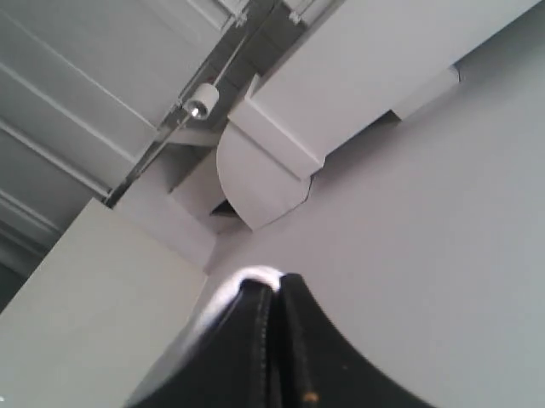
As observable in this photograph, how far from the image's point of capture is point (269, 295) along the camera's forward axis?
101mm

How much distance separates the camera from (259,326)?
0.284ft

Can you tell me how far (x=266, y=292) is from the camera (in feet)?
0.334

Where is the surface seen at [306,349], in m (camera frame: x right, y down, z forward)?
(0.007, 0.030, 0.078)

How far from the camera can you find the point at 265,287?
0.105 m

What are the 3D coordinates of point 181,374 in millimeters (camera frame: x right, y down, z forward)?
(-15, 31, 69)

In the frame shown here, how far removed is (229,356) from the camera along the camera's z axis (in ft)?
0.247

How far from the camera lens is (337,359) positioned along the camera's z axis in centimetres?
7.5

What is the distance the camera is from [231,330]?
8.5cm

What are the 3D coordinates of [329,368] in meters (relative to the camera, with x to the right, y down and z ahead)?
(0.010, 0.031, 0.072)

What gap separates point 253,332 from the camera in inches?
3.31

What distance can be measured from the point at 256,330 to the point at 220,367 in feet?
0.049

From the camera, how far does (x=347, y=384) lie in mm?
67
